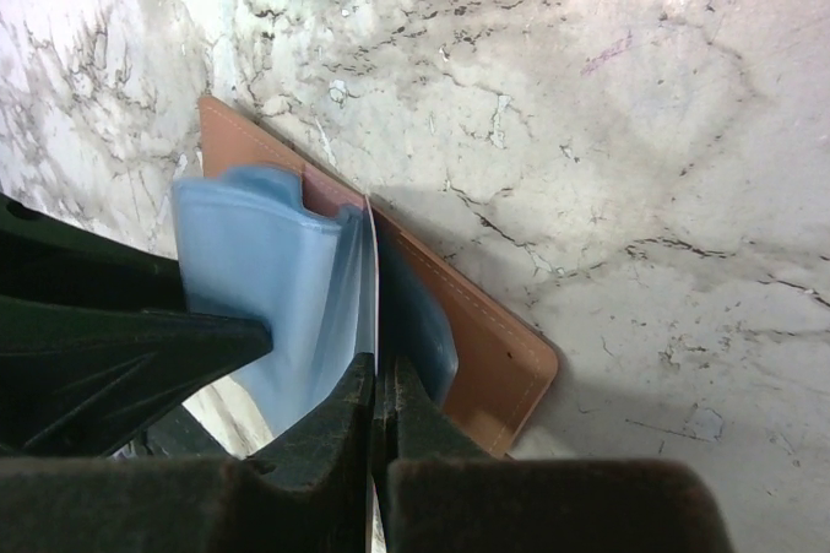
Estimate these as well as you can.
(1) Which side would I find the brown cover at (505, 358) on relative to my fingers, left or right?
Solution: right
